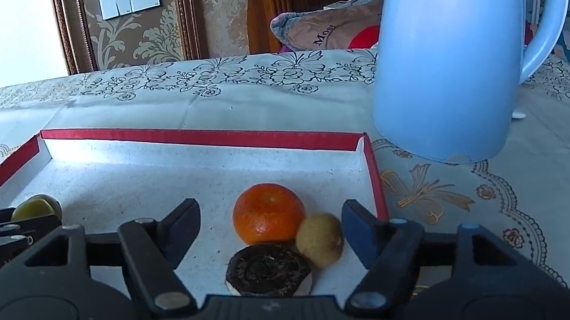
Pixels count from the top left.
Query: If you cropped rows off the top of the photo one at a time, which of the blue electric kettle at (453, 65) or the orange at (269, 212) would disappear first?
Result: the blue electric kettle
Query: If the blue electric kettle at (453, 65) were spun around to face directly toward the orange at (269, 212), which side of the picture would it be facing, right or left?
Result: left
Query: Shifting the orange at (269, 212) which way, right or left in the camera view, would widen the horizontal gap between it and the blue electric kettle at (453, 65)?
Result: left
